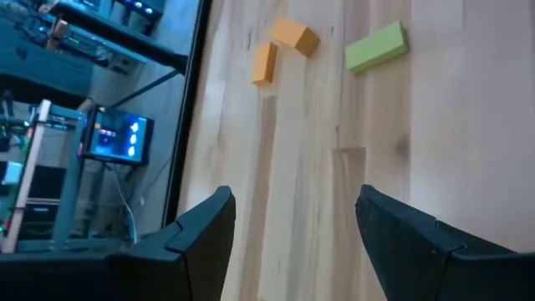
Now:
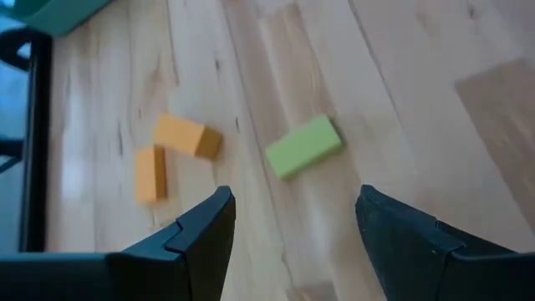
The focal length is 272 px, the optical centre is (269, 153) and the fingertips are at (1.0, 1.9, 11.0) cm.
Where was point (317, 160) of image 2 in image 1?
[381, 60]
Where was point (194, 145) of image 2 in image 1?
[296, 40]
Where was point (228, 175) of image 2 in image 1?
[316, 68]
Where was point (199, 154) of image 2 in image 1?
[298, 49]
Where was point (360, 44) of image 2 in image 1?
out of view
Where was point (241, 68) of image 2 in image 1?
out of view
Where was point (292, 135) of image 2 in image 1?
[370, 37]
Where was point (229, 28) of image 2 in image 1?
out of view
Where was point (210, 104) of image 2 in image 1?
[316, 12]
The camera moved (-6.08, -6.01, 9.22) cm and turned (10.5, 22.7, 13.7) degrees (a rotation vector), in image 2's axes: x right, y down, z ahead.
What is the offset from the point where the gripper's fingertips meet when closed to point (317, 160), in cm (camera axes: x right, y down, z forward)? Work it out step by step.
In image 1: (381, 60)
Lens distortion: small
Corrected for the turn = (381, 60) rotated by (-10.5, -22.7, -13.7) degrees = (249, 108)
Disparity in x = 249 - 317 = -68 px
Pixels from centre = 249 - 269 = -20 px
Depth = (focal length * move right - pixels from centre * move ahead) / disparity = (272 * (-6.08) - (-20) * 9.22) / (-68) = (-1653.76 - (-184.4)) / (-68) = -1469.36 / (-68) = 21.6 cm
Right of the camera = (x - centre x) * depth / focal length = (317 - 269) * 21.6 / 272 = 3.8 cm
Down from the camera = (y - centre y) * depth / focal length = (160 - 153) * 21.6 / 272 = 0.6 cm
Offset = (right, down, depth) - fingertips = (3.8, 0.6, 21.6) - (1.0, 1.9, 11.0) = (2.8, -1.3, 10.6) cm
Would the fingertips close on that exact spot? no
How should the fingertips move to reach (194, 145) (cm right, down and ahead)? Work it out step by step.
In image 1: (296, 40)
Lens distortion: small
Corrected for the turn = (296, 40) rotated by (-10.5, -22.7, -13.7) degrees = (166, 100)
Disparity in y = 100 - 145 = -45 px
Pixels from centre = 100 - 153 = -53 px
Depth = (focal length * move down - pixels from centre * move ahead) / disparity = (272 * (-6.01) - (-53) * 9.22) / (-45) = (-1634.72 - (-488.66)) / (-45) = -1146.06 / (-45) = 25.5 cm
Right of the camera = (x - centre x) * depth / focal length = (194 - 269) * 25.5 / 272 = -7.0 cm
Down from the camera = (y - centre y) * depth / focal length = (145 - 153) * 25.5 / 272 = -0.8 cm
Offset = (right, down, depth) - fingertips = (-7.0, -0.8, 25.5) - (1.0, 1.9, 11.0) = (-8.0, -2.7, 14.5) cm
Would the fingertips close on that exact spot? no
